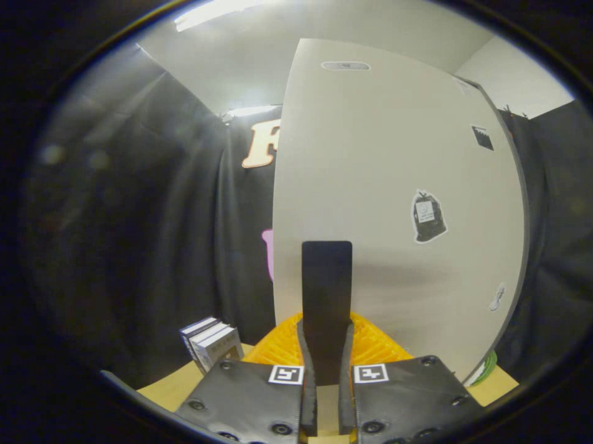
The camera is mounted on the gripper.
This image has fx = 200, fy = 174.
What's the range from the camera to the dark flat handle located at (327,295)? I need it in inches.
Its depth is about 4.8 inches.
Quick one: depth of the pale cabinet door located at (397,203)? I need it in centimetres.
Approximately 17.6 centimetres.
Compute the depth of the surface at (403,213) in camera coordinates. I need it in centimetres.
Roughly 17.4 centimetres.
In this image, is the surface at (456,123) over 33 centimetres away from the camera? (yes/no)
No.
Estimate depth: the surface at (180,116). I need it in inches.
About 23.9 inches.
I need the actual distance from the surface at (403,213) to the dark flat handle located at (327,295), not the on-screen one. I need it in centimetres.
11.7 centimetres
